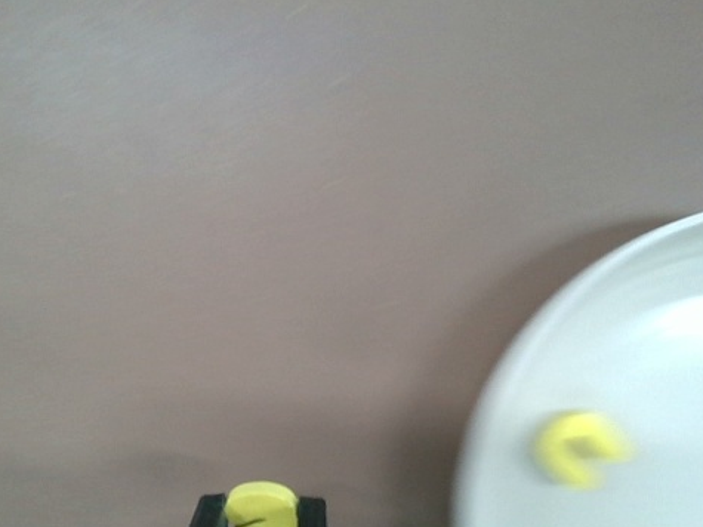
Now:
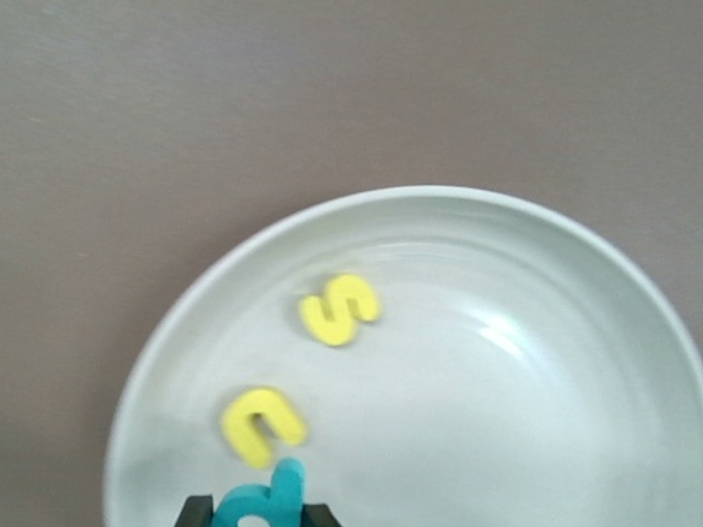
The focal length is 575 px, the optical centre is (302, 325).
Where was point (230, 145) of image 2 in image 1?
[511, 188]
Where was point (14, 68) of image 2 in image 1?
[304, 142]
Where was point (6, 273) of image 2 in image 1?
[310, 334]
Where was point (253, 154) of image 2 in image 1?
[533, 194]
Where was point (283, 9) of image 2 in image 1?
[550, 53]
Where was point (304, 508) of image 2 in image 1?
on the gripper
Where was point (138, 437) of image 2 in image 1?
[473, 477]
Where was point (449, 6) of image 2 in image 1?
out of view
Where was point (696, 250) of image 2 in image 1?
out of view
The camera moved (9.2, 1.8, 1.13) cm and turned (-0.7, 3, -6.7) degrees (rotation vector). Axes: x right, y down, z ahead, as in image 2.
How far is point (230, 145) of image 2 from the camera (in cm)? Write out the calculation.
Match in image 1: (511, 188)
Lens distortion: small
Corrected for the turn = (511, 188) rotated by (0.7, -3, 6.7) degrees = (493, 206)
Parallax in x = 493 - 230 = 263 px
Pixels from centre = 493 - 302 = 191 px
Depth = (focal length × move right - pixels from centre × move ahead) / parallax = (575 × 9.2 - 191 × 1.13) / 263 = (5290 - 215.83) / 263 = 5074.17 / 263 = 19.3 cm
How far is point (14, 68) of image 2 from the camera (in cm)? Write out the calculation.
Match in image 1: (304, 142)
Lens distortion: small
Corrected for the turn = (304, 142) rotated by (0.7, -3, 6.7) degrees = (296, 134)
Parallax in x = 296 - 14 = 282 px
Pixels from centre = 296 - 302 = -6 px
Depth = (focal length × move right - pixels from centre × move ahead) / parallax = (575 × 9.2 - (-6) × 1.13) / 282 = (5290 - (-6.78)) / 282 = 5296.78 / 282 = 18.8 cm
